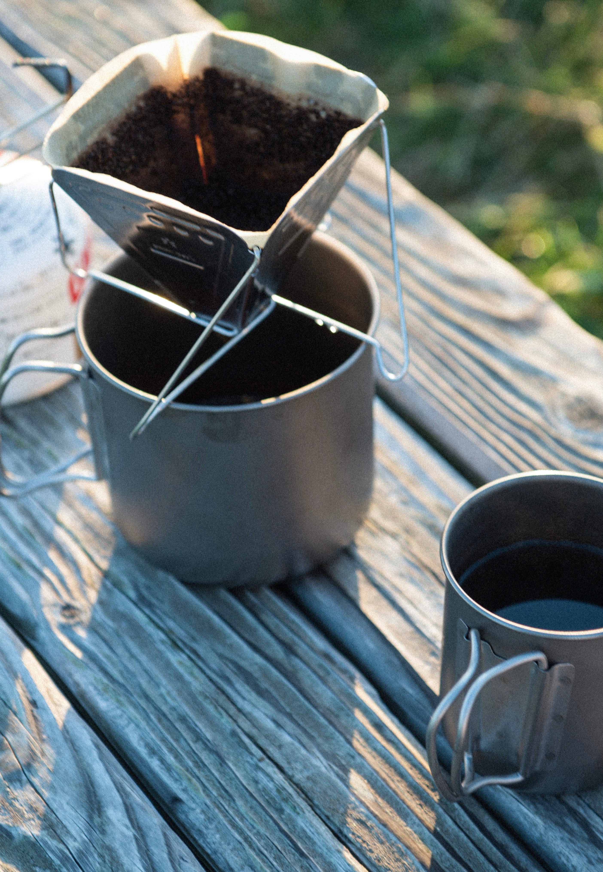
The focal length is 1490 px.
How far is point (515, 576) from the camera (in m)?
0.49
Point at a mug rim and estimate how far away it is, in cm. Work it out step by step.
Pixel: (259, 403)
Edges: (107, 379), (379, 314)
Apparent size = √((379 - 107)² + (379 - 314)²) = 280 px
Real size ≈ 9.4 cm
Depth = focal length · real size / apparent size = 1490 · 9.4 / 280 = 50.0 cm
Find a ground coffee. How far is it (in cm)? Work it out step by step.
Pixel: (220, 145)
Edges: (78, 156), (361, 122)
Apparent size = √((361 - 78)² + (156 - 122)²) = 285 px
Real size ≈ 10.0 cm
Depth = focal length · real size / apparent size = 1490 · 10.0 / 285 = 52.3 cm
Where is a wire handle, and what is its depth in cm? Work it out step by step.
Pixel: (396, 268)
Edges: (382, 121), (398, 380)
Apparent size = √((398 - 382)² + (380 - 121)²) = 259 px
Real size ≈ 8.5 cm
Depth = focal length · real size / apparent size = 1490 · 8.5 / 259 = 48.9 cm
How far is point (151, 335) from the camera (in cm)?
57.3
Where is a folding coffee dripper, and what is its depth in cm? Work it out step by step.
Pixel: (194, 237)
Edges: (184, 35), (243, 335)
Apparent size = √((243 - 184)² + (335 - 35)²) = 306 px
Real size ≈ 10.1 cm
Depth = focal length · real size / apparent size = 1490 · 10.1 / 306 = 49.2 cm
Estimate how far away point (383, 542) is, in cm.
55.4
